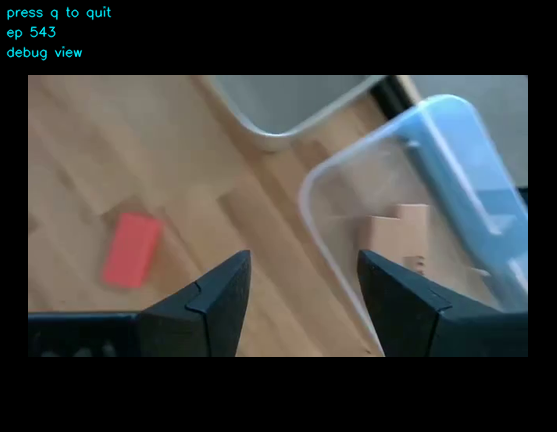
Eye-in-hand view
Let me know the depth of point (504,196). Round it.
19 cm.
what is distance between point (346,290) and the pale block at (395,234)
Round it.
7 cm.
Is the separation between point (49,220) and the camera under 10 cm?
Nope.
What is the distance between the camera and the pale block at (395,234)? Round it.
24 cm.
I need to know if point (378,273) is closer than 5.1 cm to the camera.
Nope.
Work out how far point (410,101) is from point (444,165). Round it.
7 cm.
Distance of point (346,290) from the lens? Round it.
26 cm.
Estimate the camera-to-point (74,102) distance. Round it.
22 cm.
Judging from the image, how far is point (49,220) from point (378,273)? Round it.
28 cm.
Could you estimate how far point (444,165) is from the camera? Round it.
23 cm.
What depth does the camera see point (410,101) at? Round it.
24 cm.
